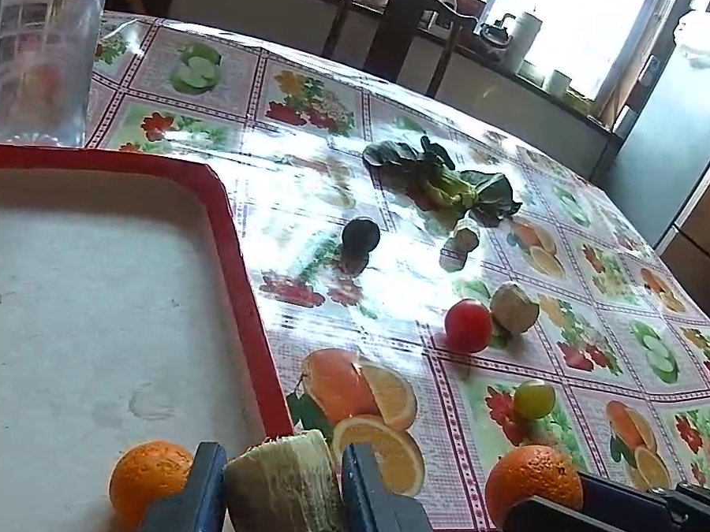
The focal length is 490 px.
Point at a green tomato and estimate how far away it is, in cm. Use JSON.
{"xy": [534, 399], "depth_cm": 26.5}
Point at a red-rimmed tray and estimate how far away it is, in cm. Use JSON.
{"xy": [70, 300], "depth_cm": 22.8}
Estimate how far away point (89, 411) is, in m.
0.19
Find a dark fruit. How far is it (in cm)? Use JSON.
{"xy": [359, 236], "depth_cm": 33.1}
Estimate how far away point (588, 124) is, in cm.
152.1
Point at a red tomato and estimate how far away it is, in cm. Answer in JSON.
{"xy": [467, 325], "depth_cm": 28.9}
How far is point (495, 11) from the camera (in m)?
1.39
